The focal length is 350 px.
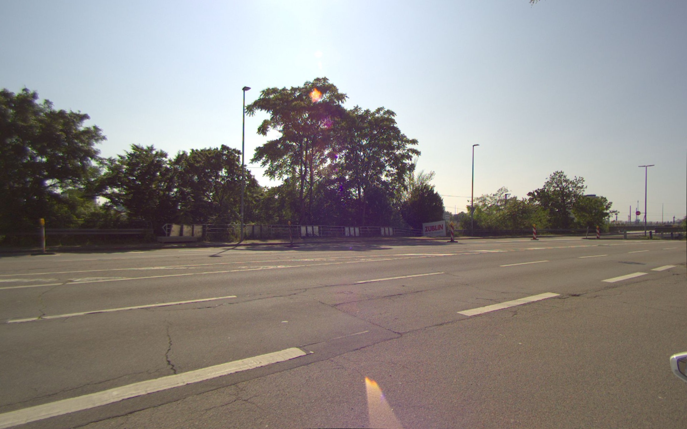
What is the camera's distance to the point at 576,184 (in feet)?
192

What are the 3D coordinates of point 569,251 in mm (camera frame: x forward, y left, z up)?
(16639, -10547, -1550)

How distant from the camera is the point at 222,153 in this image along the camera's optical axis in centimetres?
2778

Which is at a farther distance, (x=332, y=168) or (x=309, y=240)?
(x=332, y=168)

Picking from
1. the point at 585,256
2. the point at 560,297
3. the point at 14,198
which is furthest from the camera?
the point at 14,198

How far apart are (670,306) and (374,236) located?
2427 centimetres

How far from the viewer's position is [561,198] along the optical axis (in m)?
58.7

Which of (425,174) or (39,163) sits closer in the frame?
(39,163)

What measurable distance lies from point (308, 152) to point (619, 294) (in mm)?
32285

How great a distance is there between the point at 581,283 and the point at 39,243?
2253 cm

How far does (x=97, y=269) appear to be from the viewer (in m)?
8.87

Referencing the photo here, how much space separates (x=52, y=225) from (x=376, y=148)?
95.2ft

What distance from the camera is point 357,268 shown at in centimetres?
977

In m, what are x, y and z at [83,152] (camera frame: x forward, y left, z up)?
(19.80, 14.75, 3.51)

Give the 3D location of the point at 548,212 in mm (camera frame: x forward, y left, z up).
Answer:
(55760, -32069, 623)

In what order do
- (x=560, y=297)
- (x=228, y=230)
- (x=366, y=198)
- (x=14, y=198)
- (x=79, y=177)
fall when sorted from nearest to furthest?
(x=560, y=297) → (x=14, y=198) → (x=79, y=177) → (x=228, y=230) → (x=366, y=198)

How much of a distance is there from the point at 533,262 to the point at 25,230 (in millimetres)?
23666

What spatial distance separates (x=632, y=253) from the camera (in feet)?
53.8

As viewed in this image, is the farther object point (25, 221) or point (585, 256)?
point (25, 221)

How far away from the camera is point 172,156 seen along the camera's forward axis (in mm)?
24460

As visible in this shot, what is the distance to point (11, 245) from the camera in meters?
16.3

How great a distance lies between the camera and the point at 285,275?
339 inches

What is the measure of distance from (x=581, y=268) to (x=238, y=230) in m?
20.0
